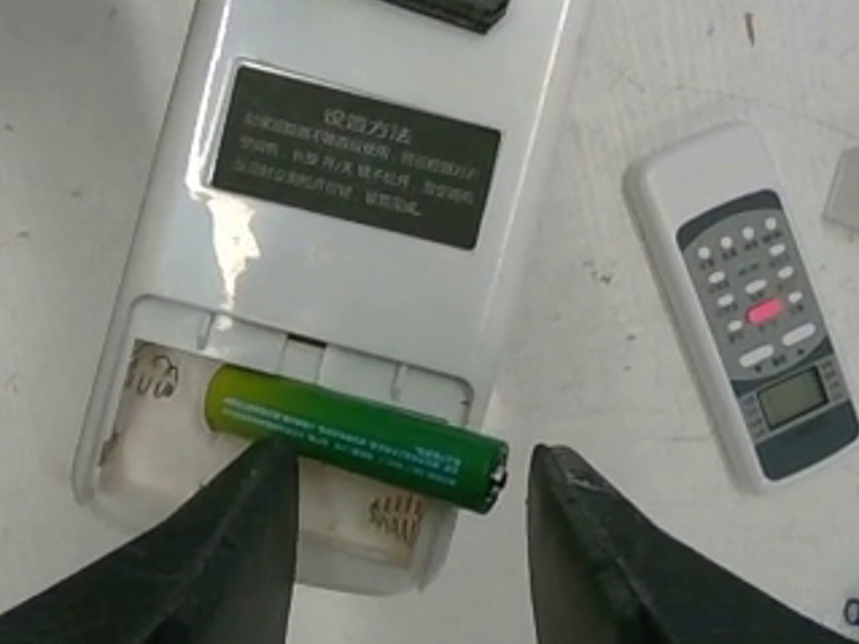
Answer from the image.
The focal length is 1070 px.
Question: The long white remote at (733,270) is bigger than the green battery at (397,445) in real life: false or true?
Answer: true

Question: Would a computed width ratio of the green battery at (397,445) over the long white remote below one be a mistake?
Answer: no

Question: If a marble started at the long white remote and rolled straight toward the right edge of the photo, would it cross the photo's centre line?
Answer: no

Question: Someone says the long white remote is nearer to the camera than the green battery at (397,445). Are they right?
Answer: no

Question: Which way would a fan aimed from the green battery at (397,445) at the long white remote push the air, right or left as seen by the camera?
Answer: right

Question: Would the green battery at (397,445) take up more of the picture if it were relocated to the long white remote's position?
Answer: no

